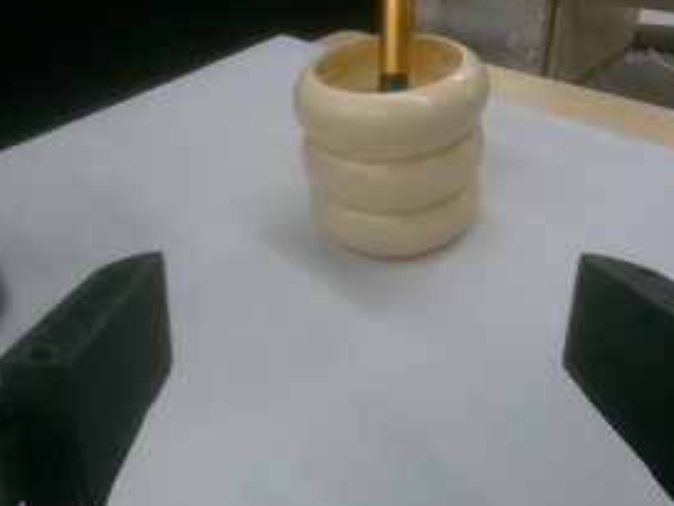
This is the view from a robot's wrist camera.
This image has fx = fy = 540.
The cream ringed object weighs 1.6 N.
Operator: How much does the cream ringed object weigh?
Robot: 1.6 N
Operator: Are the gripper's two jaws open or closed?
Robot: They are open.
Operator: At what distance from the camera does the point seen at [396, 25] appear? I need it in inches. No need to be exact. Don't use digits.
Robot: Eleven inches.
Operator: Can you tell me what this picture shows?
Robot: Two dark gripper jaws reach over a white surface towards a stack of three glossy cream rings with a gold stick-like object standing in it.
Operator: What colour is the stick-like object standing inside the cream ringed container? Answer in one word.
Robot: Gold
